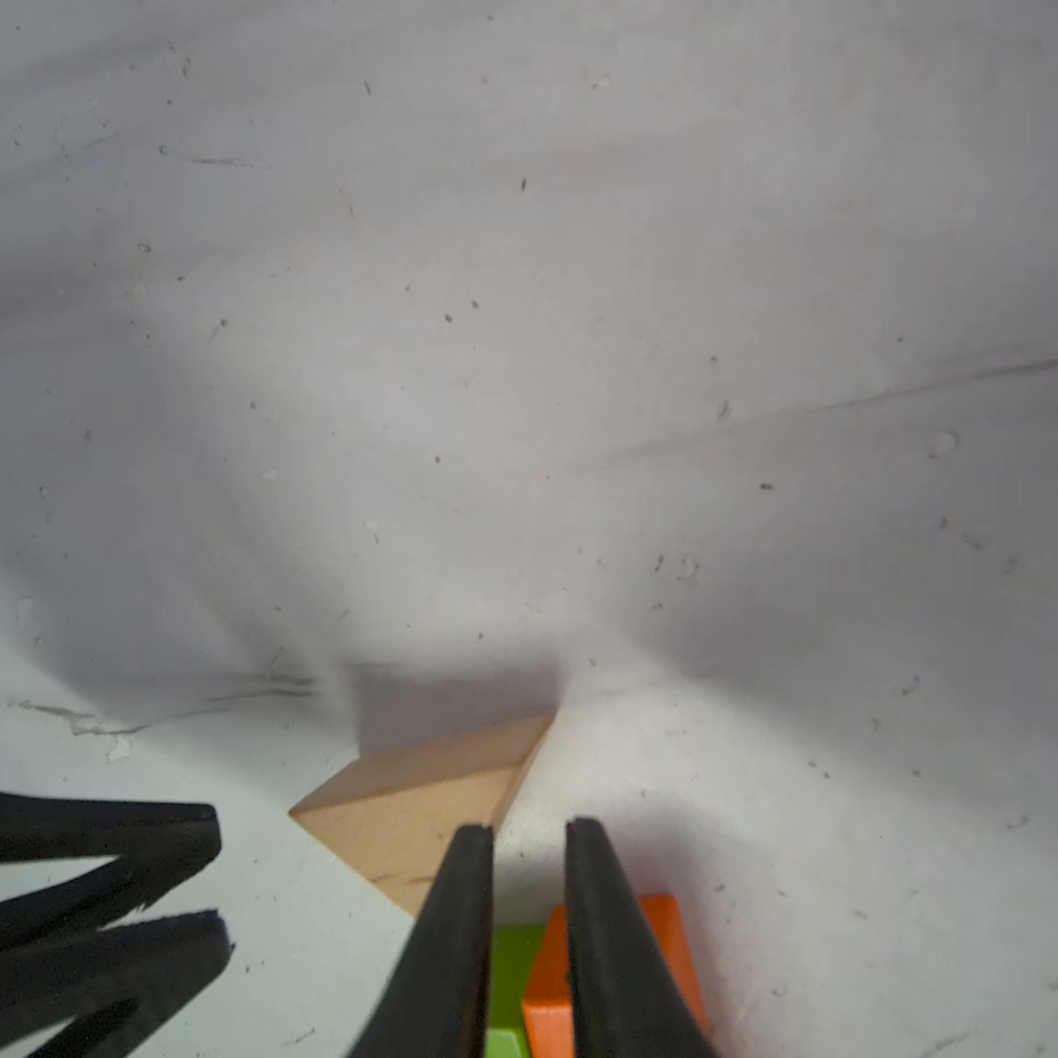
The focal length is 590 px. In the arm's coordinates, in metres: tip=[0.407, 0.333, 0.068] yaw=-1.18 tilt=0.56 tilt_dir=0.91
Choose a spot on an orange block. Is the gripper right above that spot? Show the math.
Orange block: at (547, 1004)
Where the gripper would land: (584, 751)
Offset right in the image ≈ -0.002 m
Offset up in the image ≈ -0.037 m
Image right, in the arm's axes = (cos(yaw), sin(yaw)) = (cos(-1.18), sin(-1.18)) = (0.381, -0.925)
Image up, in the arm's axes = (-sin(yaw), cos(yaw)) = (0.925, 0.381)
Move = offset right × image right + offset up × image up = -0.002 × (0.381, -0.925) + (-0.037) × (0.925, 0.381) = (-0.035, -0.012) m
New position = tip + move = (0.407, 0.333) + (-0.035, -0.012) = (0.372, 0.321) m
Length of the move = √((-0.035)² + (-0.012)²) = 0.037 m
Lined up (within 0.02 m)? 0.037 ≥ 0.02, so no
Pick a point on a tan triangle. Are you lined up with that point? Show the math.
Tan triangle: at (388, 809)
Where the gripper would land: (584, 751)
Offset right in the image ≈ -0.036 m
Offset up in the image ≈ -0.005 m
Image right, in the arm's axes = (cos(yaw), sin(yaw)) = (cos(-1.18), sin(-1.18)) = (0.381, -0.925)
Image up, in the arm's axes = (-sin(yaw), cos(yaw)) = (0.925, 0.381)
Move = offset right × image right + offset up × image up = -0.036 × (0.381, -0.925) + (-0.005) × (0.925, 0.381) = (-0.018, 0.031) m
New position = tip + move = (0.407, 0.333) + (-0.018, 0.031) = (0.389, 0.364) m
Length of the move = √((-0.018)² + 0.031²) = 0.036 m
Lined up (within 0.02 m)? 0.036 ≥ 0.02, so no
